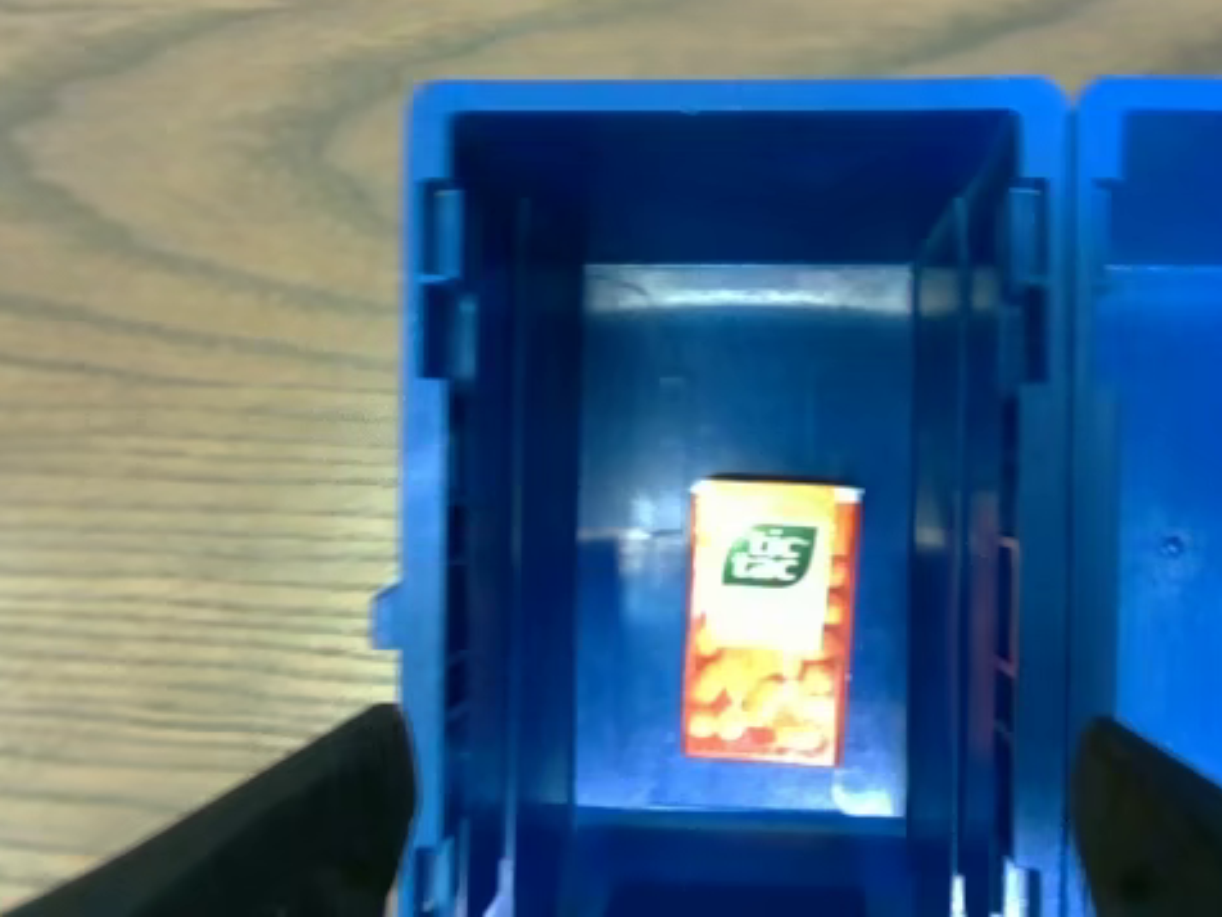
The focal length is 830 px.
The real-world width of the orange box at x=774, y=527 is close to 31 mm.
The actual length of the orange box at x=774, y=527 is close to 54 mm.
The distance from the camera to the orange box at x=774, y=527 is 165 mm.
